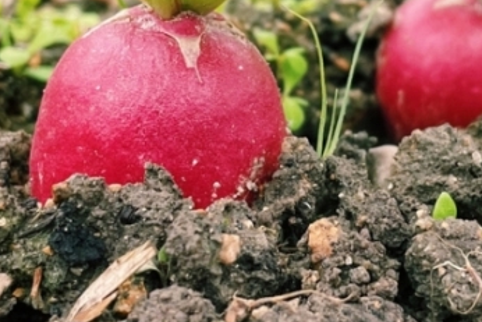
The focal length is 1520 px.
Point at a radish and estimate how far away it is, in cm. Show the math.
Location: (160, 108)
Endpoints: (41, 110), (280, 105)
Apparent size = √((280 − 41)² + (110 − 105)²) = 239 px
True size ≈ 3.0 cm
Distance = focal length × true size / apparent size = 1520 × 3.0 / 239 = 19.1 cm
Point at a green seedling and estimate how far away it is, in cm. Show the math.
Location: (339, 94)
Endpoints: (329, 156), (371, 11)
Apparent size = √((371 − 329)² + (156 − 11)²) = 151 px
True size ≈ 2.3 cm
Distance = focal length × true size / apparent size = 1520 × 2.3 / 151 = 23.2 cm
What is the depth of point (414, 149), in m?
0.201
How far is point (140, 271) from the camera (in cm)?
17.9
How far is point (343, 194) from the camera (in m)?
0.192
